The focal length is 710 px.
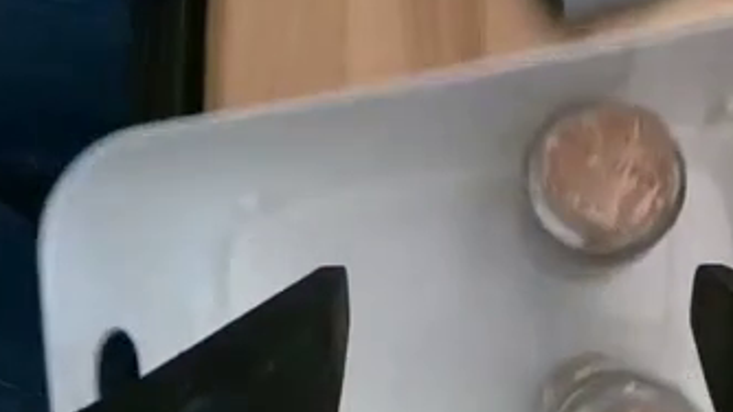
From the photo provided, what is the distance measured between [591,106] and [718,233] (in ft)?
0.255

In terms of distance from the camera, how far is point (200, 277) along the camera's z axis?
218 mm

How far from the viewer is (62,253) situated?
0.521ft

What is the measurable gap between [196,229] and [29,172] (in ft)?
1.124

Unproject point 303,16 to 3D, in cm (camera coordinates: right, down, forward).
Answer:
(-2.1, -6.6, 24.7)

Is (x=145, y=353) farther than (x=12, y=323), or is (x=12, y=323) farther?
(x=12, y=323)

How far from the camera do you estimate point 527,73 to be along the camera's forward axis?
152 millimetres

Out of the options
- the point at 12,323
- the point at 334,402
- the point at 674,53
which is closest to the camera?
the point at 334,402

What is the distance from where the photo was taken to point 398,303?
22.7 centimetres

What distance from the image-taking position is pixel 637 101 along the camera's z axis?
18.3 cm

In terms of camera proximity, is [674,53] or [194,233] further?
[194,233]

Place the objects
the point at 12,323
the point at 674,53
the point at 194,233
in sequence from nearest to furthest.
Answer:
the point at 674,53
the point at 194,233
the point at 12,323

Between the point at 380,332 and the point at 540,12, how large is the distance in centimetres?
11.7

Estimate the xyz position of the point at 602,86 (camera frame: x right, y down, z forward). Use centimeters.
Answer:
(5.8, -2.9, 16.7)

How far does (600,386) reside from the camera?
157mm

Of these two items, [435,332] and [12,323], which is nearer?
[435,332]

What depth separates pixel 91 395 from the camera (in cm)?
16.0

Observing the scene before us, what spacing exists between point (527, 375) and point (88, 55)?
1.212 feet

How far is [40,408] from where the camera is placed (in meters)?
0.429

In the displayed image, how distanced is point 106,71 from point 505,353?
35.3cm

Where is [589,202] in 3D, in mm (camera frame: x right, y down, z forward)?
(51, -1, 159)

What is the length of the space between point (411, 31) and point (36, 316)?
33.2 centimetres

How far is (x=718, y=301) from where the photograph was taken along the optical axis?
0.322 ft
